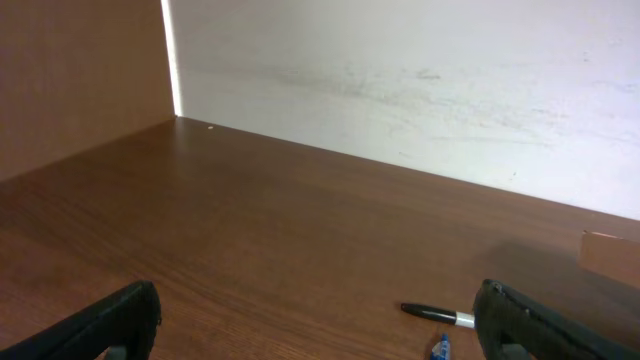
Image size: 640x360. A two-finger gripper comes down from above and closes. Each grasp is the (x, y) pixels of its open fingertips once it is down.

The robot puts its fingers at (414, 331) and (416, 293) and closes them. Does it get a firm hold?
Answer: Yes

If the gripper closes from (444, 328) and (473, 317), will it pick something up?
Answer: No

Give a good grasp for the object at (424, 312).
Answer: [[433, 303], [434, 330]]

